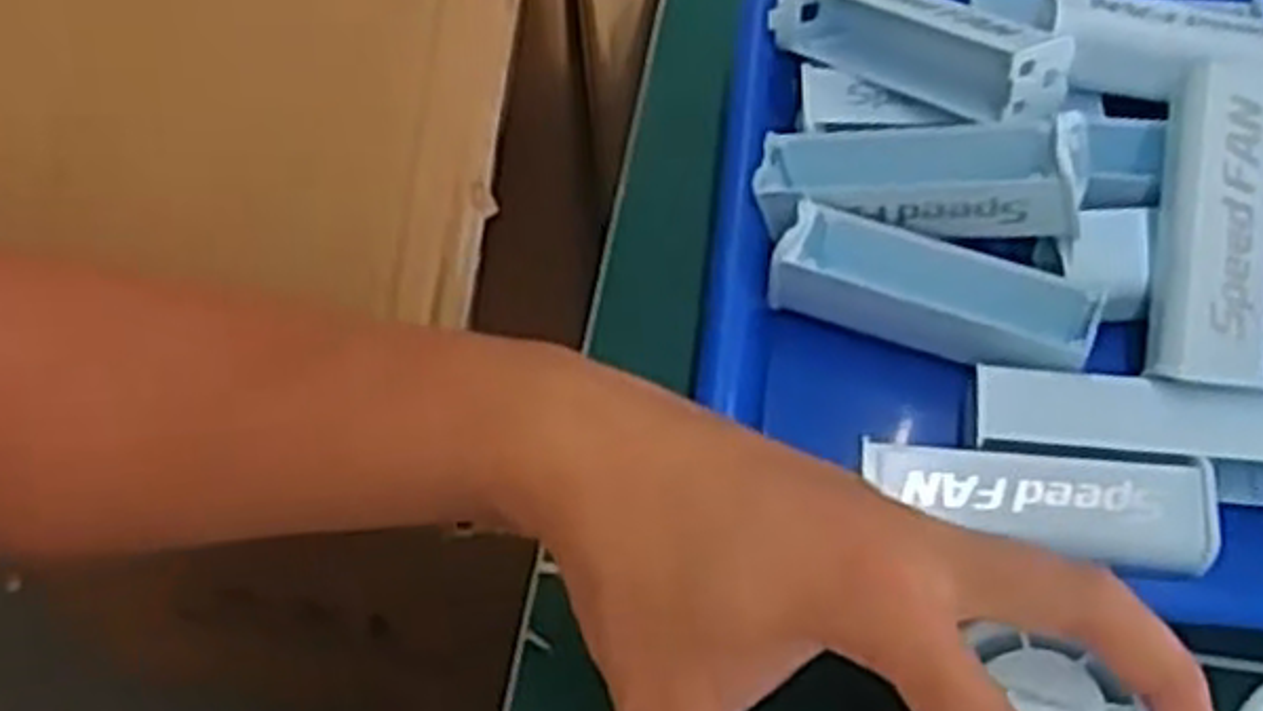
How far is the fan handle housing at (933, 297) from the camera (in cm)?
45.3
